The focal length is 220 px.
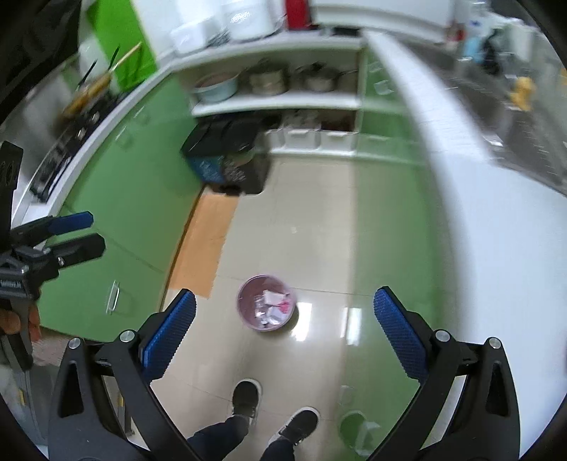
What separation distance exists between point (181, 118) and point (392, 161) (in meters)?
1.053

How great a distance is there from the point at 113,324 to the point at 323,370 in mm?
902

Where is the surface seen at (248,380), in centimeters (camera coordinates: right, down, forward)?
(-15.0, 64.5, 76.3)

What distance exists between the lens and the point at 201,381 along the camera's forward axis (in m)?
0.787

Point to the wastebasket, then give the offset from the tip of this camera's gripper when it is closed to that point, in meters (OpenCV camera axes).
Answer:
(271, 307), offset (-0.051, 0.294, 0.755)

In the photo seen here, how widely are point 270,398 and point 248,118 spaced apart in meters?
1.345

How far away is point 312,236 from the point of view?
106.7cm

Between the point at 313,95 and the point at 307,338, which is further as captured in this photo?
the point at 313,95

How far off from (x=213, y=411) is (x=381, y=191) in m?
1.111

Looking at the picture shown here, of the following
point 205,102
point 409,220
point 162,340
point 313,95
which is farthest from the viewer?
point 205,102

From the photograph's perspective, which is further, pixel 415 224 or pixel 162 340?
pixel 415 224

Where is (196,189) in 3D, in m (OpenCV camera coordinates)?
(-0.531, -0.244, 1.247)

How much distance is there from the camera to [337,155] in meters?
1.206

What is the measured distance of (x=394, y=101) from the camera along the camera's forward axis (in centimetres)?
31.9

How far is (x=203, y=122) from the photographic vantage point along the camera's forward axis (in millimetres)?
1100

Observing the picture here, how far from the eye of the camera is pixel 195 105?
41.25 inches

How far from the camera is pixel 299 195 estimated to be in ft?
3.928

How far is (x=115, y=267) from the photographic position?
67.8 centimetres
